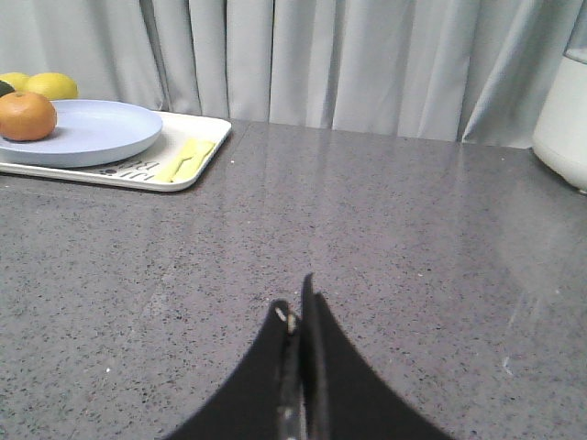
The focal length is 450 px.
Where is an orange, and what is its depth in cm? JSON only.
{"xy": [27, 114], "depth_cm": 57.5}
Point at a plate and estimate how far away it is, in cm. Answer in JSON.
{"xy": [96, 132], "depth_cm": 66.5}
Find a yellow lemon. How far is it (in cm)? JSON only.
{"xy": [56, 86], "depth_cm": 69.2}
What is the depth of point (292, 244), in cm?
44.5
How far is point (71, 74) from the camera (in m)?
0.80
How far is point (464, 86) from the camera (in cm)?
75.1
